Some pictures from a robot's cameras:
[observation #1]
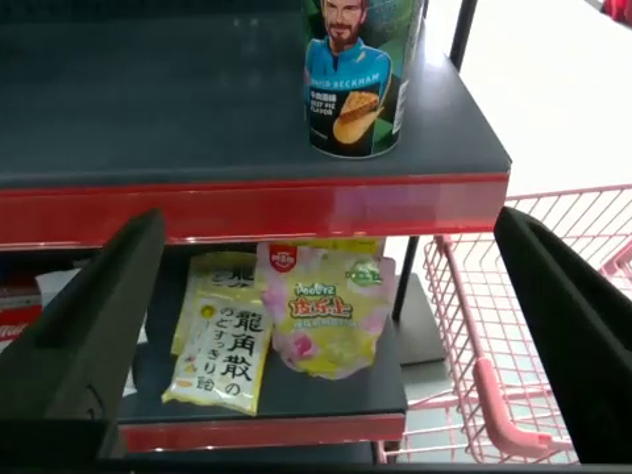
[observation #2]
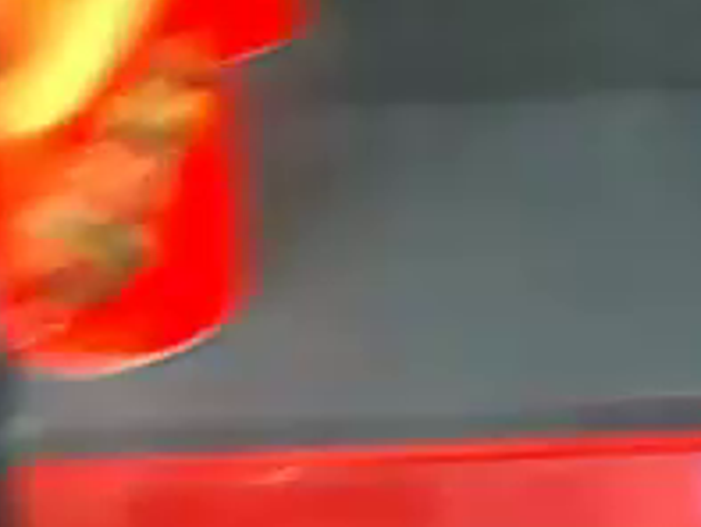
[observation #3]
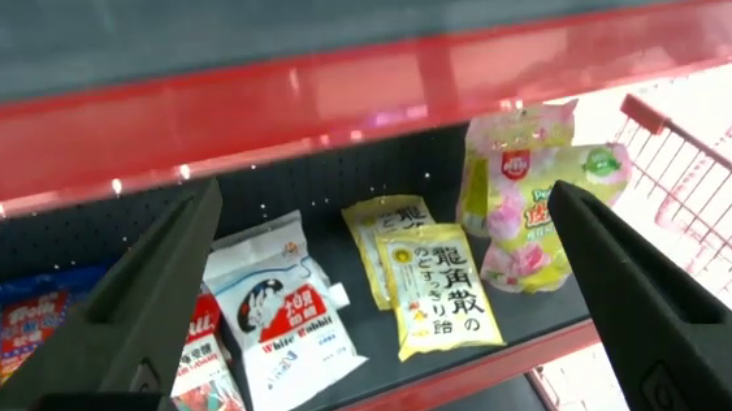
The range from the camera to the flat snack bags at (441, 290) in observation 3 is 2 feet.
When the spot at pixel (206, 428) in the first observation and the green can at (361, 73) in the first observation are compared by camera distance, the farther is the spot at pixel (206, 428) in the first observation.
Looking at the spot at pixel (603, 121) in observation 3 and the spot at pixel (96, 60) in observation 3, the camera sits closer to the spot at pixel (96, 60) in observation 3.
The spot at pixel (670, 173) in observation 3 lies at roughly 2 feet from the camera.
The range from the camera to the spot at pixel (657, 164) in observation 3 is 2 feet.
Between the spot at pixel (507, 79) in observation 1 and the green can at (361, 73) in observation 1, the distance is 8 feet.
